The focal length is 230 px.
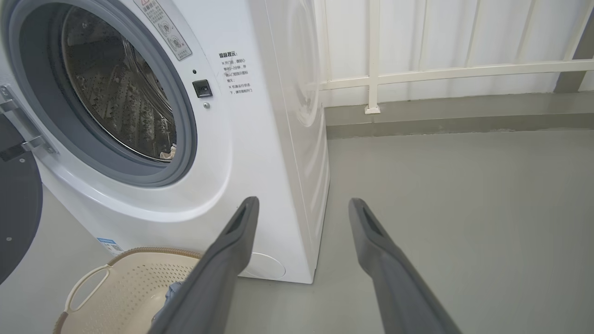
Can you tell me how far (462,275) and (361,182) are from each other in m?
0.39

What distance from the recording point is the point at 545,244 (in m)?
0.49

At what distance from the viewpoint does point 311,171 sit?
1.623ft

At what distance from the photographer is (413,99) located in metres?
1.12

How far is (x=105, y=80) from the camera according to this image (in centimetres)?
52.3

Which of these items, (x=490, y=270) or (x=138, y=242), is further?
(x=138, y=242)

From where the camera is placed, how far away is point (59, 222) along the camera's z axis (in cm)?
83.3

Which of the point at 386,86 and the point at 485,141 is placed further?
the point at 386,86

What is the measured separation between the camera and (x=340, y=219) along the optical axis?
676 mm

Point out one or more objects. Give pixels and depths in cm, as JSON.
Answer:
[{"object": "white railing", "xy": [417, 73], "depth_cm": 94.7}]

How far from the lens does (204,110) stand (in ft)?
1.06

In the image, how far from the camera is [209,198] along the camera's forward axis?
1.382 feet

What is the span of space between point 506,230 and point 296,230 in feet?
1.77

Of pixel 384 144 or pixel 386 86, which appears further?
pixel 386 86

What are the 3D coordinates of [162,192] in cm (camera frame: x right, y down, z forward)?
(-27.0, 5.2, 45.5)

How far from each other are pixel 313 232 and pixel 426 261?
10.62 inches

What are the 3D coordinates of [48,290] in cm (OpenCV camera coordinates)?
(-74.6, 37.2, 63.2)

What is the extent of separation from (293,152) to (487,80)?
1.15 m
